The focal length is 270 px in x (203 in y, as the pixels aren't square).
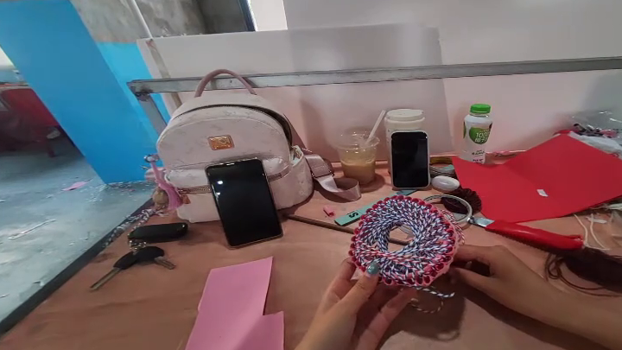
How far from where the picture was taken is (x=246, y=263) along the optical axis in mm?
439

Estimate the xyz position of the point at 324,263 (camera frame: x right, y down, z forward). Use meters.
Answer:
(0.023, 0.156, 0.405)

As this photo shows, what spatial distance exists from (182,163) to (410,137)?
547 mm

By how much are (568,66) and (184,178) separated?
814 millimetres

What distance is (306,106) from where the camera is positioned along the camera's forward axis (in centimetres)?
62.2

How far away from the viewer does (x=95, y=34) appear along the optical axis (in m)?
1.70

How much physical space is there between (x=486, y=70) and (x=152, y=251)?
2.332 feet

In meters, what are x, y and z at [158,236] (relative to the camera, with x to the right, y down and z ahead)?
(-0.231, 0.123, 0.532)

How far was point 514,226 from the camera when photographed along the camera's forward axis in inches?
14.99

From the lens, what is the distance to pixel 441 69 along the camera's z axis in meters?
0.47

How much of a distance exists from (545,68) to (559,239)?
466 mm

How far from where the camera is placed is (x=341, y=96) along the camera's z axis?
0.59 meters

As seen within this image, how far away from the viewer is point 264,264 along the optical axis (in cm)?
43.0

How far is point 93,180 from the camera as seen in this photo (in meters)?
3.09

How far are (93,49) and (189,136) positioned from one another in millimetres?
1898

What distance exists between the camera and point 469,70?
45.0 centimetres

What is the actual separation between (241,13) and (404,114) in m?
3.67

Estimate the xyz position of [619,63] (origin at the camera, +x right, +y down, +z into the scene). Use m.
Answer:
(0.689, -0.325, 0.435)
